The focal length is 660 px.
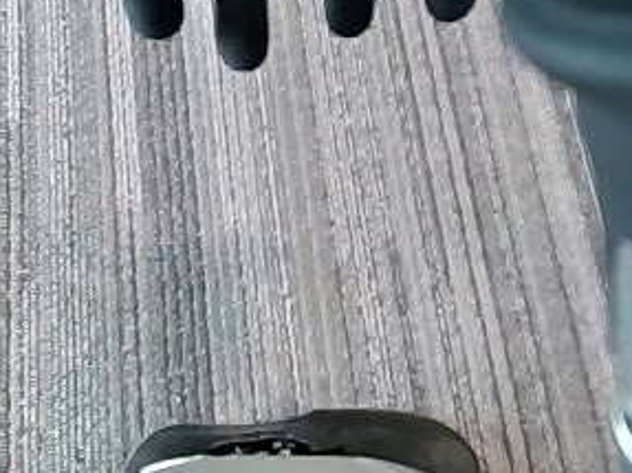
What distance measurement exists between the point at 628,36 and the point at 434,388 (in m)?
0.355

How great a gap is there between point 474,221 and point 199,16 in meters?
0.216

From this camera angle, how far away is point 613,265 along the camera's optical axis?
0.077 m

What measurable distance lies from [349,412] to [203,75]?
21.5 centimetres

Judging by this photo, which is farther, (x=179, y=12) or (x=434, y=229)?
(x=434, y=229)

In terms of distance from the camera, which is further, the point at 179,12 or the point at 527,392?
the point at 527,392

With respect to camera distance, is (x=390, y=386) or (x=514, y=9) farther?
(x=390, y=386)

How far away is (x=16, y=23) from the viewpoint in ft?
1.280

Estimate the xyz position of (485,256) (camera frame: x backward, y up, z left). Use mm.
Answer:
(-410, -10, -102)

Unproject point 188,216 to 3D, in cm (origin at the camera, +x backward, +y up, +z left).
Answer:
(-38.8, 1.3, 7.5)

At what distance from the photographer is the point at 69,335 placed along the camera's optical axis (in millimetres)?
371

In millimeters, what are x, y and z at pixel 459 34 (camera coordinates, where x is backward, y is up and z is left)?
(-436, 137, -97)

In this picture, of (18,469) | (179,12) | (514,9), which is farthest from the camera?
(18,469)

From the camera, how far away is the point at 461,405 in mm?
391

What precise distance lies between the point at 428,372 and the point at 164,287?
0.515ft

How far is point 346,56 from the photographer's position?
41.9cm

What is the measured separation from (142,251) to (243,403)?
0.332 feet

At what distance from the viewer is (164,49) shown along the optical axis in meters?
0.402

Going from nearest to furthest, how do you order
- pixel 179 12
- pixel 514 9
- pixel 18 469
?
pixel 514 9 → pixel 179 12 → pixel 18 469

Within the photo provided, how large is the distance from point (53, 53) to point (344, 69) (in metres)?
0.181

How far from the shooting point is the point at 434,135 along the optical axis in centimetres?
41.9

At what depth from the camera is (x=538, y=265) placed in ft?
1.360

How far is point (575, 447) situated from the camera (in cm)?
39.7
